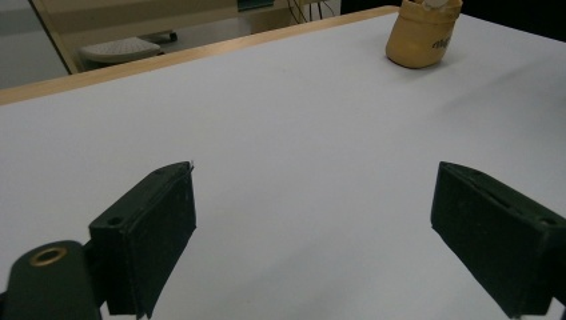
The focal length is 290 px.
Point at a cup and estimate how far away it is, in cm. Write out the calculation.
Pixel: (422, 35)
Endpoints: (396, 20), (450, 39)
Apparent size = sqrt((450 - 396)^2 + (39 - 20)^2) = 57 px
Physical size ≈ 7.5 cm
Distance = focal length * physical size / apparent size = 290 * 7.5 / 57 = 38.2 cm
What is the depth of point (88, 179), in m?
0.24
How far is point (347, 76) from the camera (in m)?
0.38
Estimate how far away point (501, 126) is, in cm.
29.9
